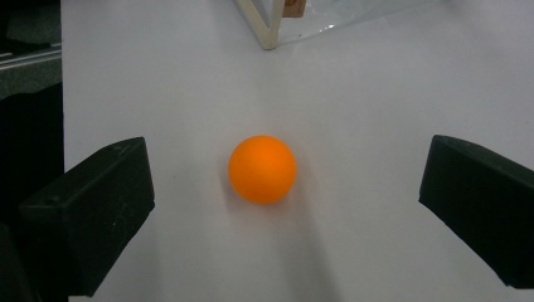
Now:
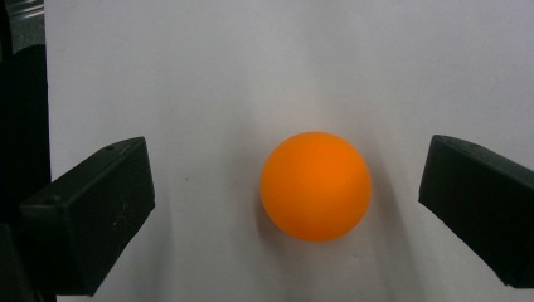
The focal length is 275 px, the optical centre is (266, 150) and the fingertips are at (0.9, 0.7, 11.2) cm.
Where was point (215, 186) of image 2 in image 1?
[196, 182]
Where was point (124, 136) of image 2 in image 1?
[124, 138]
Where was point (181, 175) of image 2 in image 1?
[170, 174]
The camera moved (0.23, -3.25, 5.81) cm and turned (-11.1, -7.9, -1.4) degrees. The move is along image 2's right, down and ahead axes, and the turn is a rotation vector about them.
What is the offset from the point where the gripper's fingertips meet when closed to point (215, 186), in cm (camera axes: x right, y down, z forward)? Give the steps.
In image 1: (196, 182)
Lens distortion: small
Without the rotation = (196, 182) rotated by (11.1, 7.9, 1.4) degrees = (235, 127)
Parallax in y = 127 - 186 = -59 px
Pixels from centre = 127 - 150 = -23 px
Depth = (focal length * move down - pixels from centre * move ahead) / parallax = (275 * (-3.25) - (-23) * 5.81) / (-59) = (-893.75 - (-133.63)) / (-59) = -760.12 / (-59) = 12.9 cm
Right of the camera = (x - centre x) * depth / focal length = (215 - 266) * 12.9 / 275 = -2.4 cm
Down from the camera = (y - centre y) * depth / focal length = (186 - 150) * 12.9 / 275 = 1.7 cm
Offset = (right, down, depth) - fingertips = (-2.4, 1.7, 12.9) - (0.9, 0.7, 11.2) = (-3.3, 1.0, 1.7) cm
Between the fingers? maybe
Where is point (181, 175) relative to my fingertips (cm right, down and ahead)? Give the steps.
In image 1: (170, 174)
Lens distortion: small
Without the rotation = (170, 174) rotated by (11.1, 7.9, 1.4) degrees = (211, 119)
Parallax in y = 119 - 175 = -56 px
Pixels from centre = 119 - 150 = -31 px
Depth = (focal length * move down - pixels from centre * move ahead) / parallax = (275 * (-3.25) - (-31) * 5.81) / (-56) = (-893.75 - (-180.11)) / (-56) = -713.64 / (-56) = 12.7 cm
Right of the camera = (x - centre x) * depth / focal length = (181 - 266) * 12.7 / 275 = -3.9 cm
Down from the camera = (y - centre y) * depth / focal length = (175 - 150) * 12.7 / 275 = 1.2 cm
Offset = (right, down, depth) - fingertips = (-3.9, 1.2, 12.7) - (0.9, 0.7, 11.2) = (-4.8, 0.5, 1.5) cm
Between the fingers? maybe
